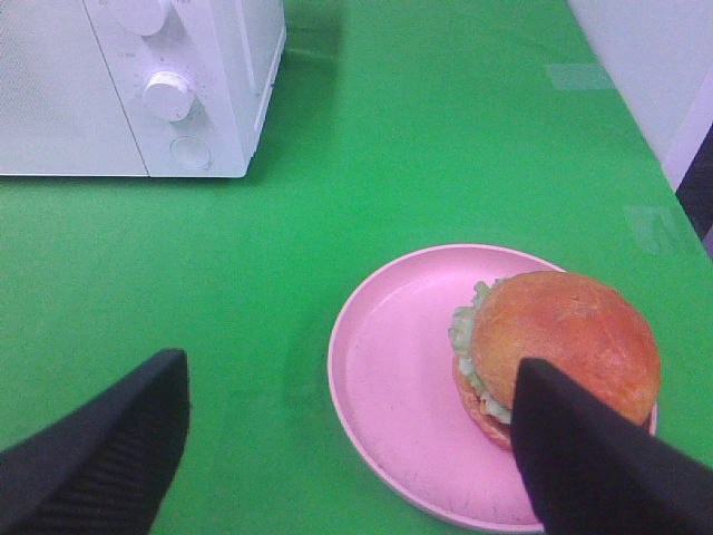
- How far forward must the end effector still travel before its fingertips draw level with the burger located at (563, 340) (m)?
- 0.145 m
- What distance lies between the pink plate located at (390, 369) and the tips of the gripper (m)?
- 0.276 m
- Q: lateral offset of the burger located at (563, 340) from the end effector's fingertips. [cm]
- 10.7 cm right
